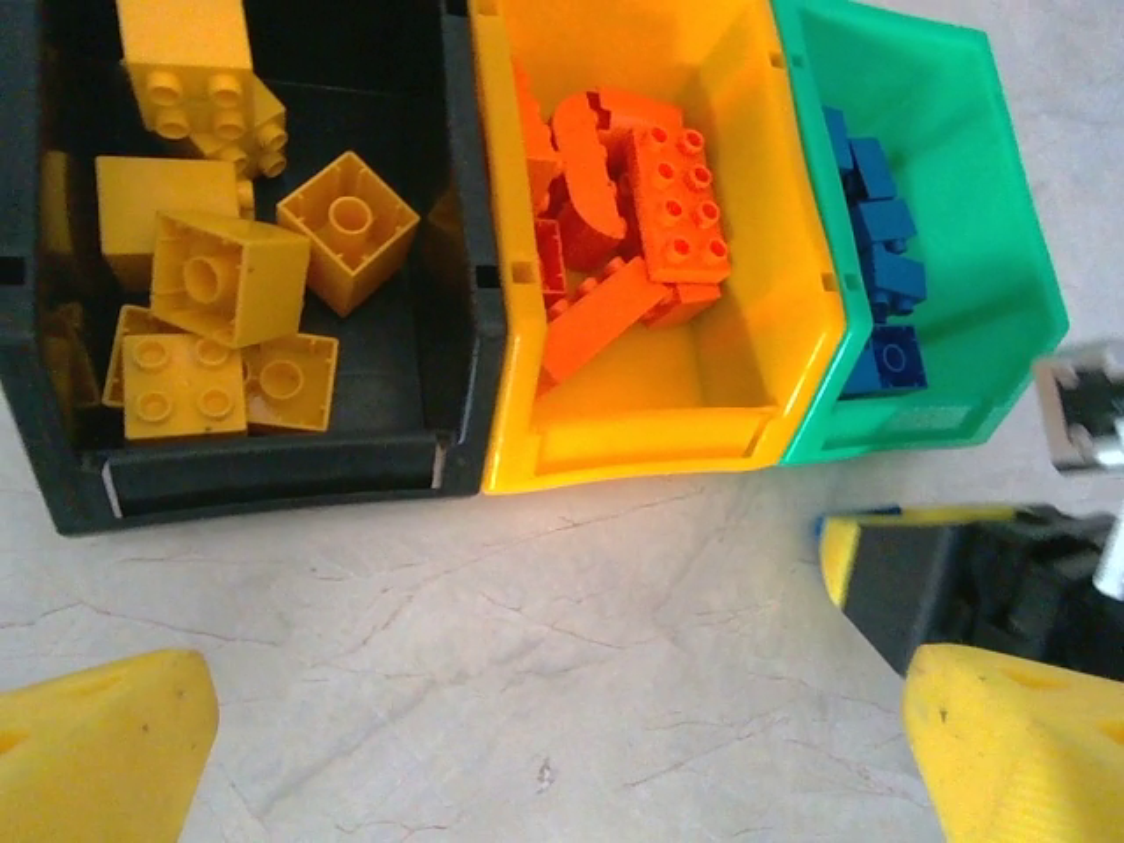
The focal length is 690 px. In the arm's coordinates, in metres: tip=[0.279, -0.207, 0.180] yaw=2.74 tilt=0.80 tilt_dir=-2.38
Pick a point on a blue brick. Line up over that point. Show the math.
Blue brick: pixel (875, 185)
Where the gripper would land: (376, 642)
Offset right in the image: about 0.212 m
Offset up in the image: about 0.203 m
Image right, in the arm's axes = (cos(yaw), sin(yaw)) = (cos(2.74), sin(2.74)) = (-0.920, 0.391)
Image up, in the arm's axes = (-sin(yaw), cos(yaw)) = (-0.391, -0.920)
Move = offset right * image right + offset up * image up = 0.212 * (-0.920, 0.391) + 0.203 * (-0.391, -0.920) = (-0.274, -0.104) m
New position = tip + move = (0.279, -0.207) + (-0.274, -0.104) = (0.005, -0.311) m
Distance to move = sqrt((-0.274)^2 + (-0.104)^2) = 0.293 m
Lined up before moving (within 0.02 m)? 0.293 >= 0.02, so no
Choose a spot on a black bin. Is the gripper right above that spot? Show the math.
Black bin: pixel (373, 78)
Where the gripper would land: (376, 642)
Offset right in the image: about -0.018 m
Offset up in the image: about 0.203 m
Image right, in the arm's axes = (cos(yaw), sin(yaw)) = (cos(2.74), sin(2.74)) = (-0.920, 0.391)
Image up, in the arm's axes = (-sin(yaw), cos(yaw)) = (-0.391, -0.920)
Move = offset right * image right + offset up * image up = -0.018 * (-0.920, 0.391) + 0.203 * (-0.391, -0.920) = (-0.063, -0.194) m
New position = tip + move = (0.279, -0.207) + (-0.063, -0.194) = (0.216, -0.401) m
Distance to move = sqrt((-0.063)^2 + (-0.194)^2) = 0.204 m
Lined up (within 0.02 m)? 0.204 >= 0.02, so no
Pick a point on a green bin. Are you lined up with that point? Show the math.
Green bin: pixel (915, 86)
Where the gripper would land: (376, 642)
Offset right in the image: about 0.206 m
Offset up in the image: about 0.231 m
Image right, in the arm's axes = (cos(yaw), sin(yaw)) = (cos(2.74), sin(2.74)) = (-0.920, 0.391)
Image up, in the arm's axes = (-sin(yaw), cos(yaw)) = (-0.391, -0.920)
Move = offset right * image right + offset up * image up = 0.206 * (-0.920, 0.391) + 0.231 * (-0.391, -0.920) = (-0.280, -0.132) m
New position = tip + move = (0.279, -0.207) + (-0.280, -0.132) = (-0.001, -0.339) m
Distance to move = sqrt((-0.280)^2 + (-0.132)^2) = 0.310 m
Lined up (within 0.02 m)? 0.310 >= 0.02, so no
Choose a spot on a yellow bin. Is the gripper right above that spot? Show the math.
Yellow bin: pixel (712, 394)
Where the gripper would land: (376, 642)
Offset right in the image: about 0.133 m
Offset up in the image: about 0.100 m
Image right, in the arm's axes = (cos(yaw), sin(yaw)) = (cos(2.74), sin(2.74)) = (-0.920, 0.391)
Image up, in the arm's axes = (-sin(yaw), cos(yaw)) = (-0.391, -0.920)
Move = offset right * image right + offset up * image up = 0.133 * (-0.920, 0.391) + 0.100 * (-0.391, -0.920) = (-0.161, -0.040) m
New position = tip + move = (0.279, -0.207) + (-0.161, -0.040) = (0.118, -0.247) m
Distance to move = sqrt((-0.161)^2 + (-0.040)^2) = 0.166 m
Lined up (within 0.02 m)? 0.166 >= 0.02, so no
